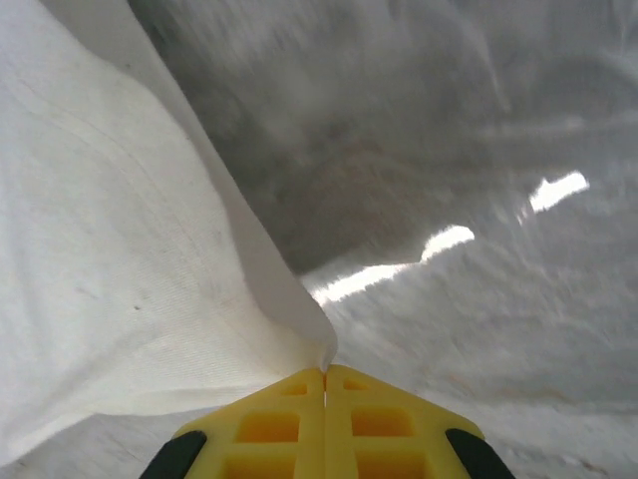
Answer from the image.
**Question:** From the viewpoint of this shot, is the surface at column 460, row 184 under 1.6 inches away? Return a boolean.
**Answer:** false

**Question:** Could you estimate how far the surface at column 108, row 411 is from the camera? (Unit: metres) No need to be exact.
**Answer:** It's roughly 0.16 metres from the lens.

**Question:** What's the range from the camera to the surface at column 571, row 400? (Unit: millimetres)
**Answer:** It's about 124 millimetres away.

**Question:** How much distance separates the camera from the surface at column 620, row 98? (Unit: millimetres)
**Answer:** I'd estimate 84 millimetres.

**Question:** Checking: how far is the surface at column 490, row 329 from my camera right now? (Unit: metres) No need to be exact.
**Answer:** 0.12 metres.

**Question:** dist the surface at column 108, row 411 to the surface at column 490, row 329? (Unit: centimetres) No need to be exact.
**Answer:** About 15 centimetres, straight-line.

